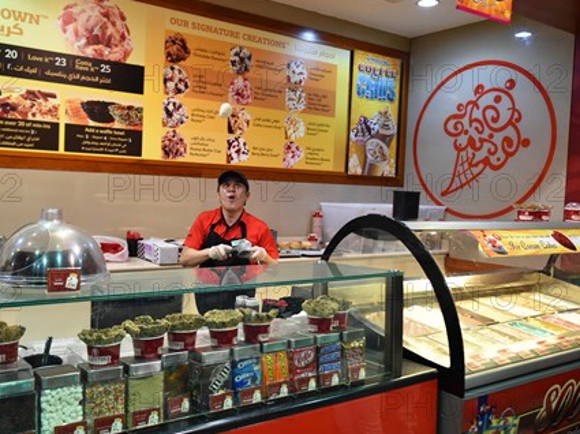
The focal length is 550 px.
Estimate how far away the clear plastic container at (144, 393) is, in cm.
167.0
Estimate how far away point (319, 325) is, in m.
2.12
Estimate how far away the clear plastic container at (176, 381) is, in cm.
176.1
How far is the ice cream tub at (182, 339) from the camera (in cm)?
182.2
